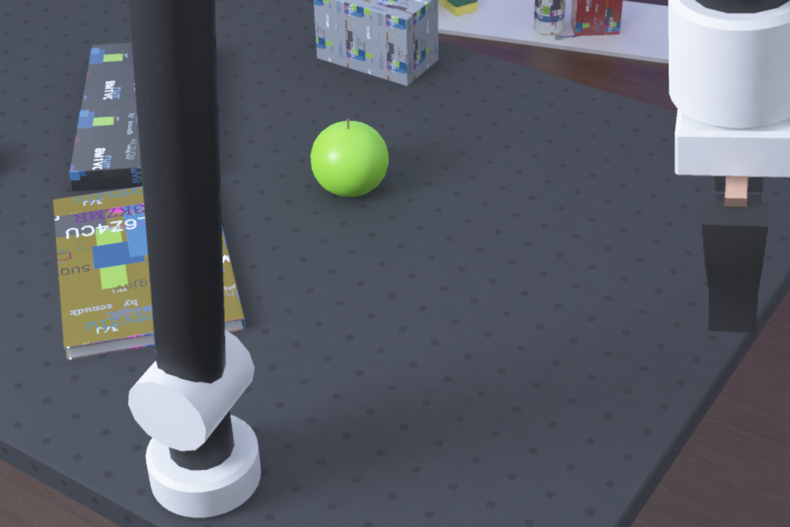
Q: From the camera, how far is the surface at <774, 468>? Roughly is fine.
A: 194 centimeters
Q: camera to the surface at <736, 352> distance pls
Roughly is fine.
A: 112 centimeters
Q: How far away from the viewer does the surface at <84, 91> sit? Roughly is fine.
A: 142 centimeters
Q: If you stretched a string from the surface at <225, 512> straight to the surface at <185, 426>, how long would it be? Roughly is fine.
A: 9 centimeters
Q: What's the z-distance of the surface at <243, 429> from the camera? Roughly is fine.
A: 101 centimeters
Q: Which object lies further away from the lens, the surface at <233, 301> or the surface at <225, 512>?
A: the surface at <233, 301>
